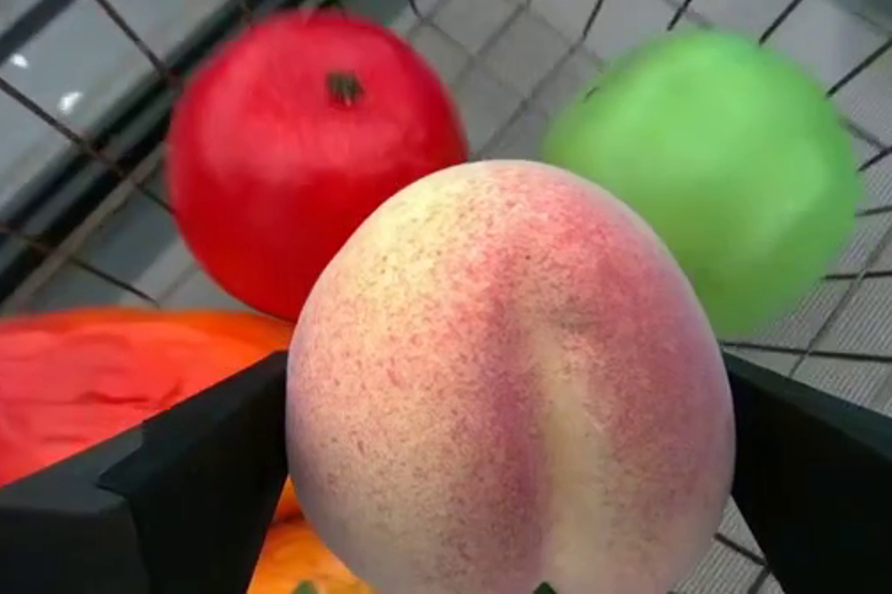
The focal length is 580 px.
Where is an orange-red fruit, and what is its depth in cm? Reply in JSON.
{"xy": [68, 390], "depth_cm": 13.7}
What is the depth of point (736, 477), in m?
0.091
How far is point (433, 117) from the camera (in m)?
0.140
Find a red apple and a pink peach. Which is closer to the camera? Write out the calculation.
Red apple: at (307, 151), depth: about 12.9 cm
Pink peach: at (513, 382), depth: about 7.4 cm
Comparison: 7.4 < 12.9
Answer: pink peach
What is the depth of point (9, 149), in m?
0.222
